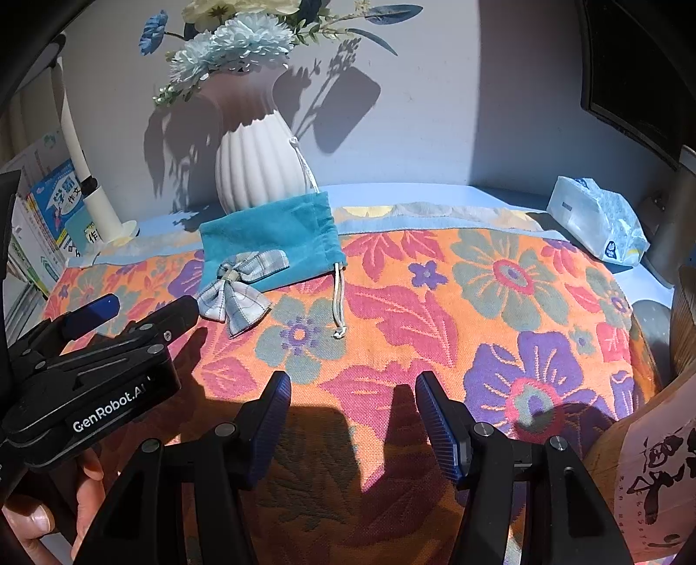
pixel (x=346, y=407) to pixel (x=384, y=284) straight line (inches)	3.7
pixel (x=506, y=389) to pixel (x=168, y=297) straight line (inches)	10.9
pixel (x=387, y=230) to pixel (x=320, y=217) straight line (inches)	2.4
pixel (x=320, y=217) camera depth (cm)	21.8
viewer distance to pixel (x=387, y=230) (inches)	9.1
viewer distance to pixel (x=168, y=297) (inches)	8.2
